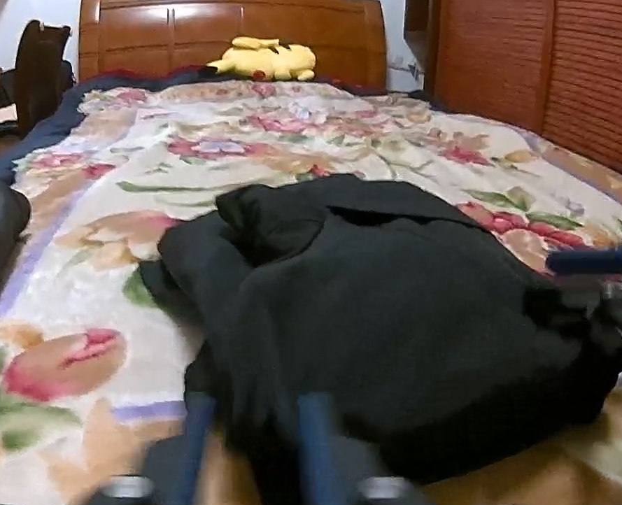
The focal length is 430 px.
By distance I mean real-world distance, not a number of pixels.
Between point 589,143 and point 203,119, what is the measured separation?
0.981 m

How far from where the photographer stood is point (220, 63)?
4.690 feet

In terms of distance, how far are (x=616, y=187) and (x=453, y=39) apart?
103.7cm

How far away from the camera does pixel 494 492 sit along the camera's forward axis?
155mm

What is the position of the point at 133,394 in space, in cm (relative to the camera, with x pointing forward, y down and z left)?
(18.3, 6.6, 8.3)

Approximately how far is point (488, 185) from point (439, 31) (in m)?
1.200

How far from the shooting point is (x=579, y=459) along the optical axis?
6.60 inches

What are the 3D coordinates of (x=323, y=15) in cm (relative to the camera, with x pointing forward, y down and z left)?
(166.5, -102.1, -8.2)

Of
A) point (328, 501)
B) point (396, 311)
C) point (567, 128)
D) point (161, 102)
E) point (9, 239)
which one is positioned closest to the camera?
point (328, 501)

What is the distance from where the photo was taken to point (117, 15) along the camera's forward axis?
1.407 m

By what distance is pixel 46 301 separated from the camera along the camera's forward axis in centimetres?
25.6

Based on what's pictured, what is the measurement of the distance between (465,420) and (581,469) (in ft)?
0.274

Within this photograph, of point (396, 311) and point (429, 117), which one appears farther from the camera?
point (429, 117)

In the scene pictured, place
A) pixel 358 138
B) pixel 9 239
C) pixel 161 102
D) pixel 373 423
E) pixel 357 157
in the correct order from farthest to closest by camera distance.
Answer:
pixel 161 102, pixel 358 138, pixel 357 157, pixel 9 239, pixel 373 423

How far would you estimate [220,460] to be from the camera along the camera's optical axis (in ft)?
0.501

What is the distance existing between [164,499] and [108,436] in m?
0.109

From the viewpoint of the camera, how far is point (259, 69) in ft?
4.792

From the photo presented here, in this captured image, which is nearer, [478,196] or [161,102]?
[478,196]

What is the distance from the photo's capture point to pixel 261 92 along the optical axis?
136.6cm

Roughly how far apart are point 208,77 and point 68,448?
4.812 ft

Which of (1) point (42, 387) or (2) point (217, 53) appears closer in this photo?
(1) point (42, 387)

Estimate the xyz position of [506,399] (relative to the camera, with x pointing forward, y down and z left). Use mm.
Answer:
(158, 57, -82)

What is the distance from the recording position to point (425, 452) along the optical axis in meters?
0.151
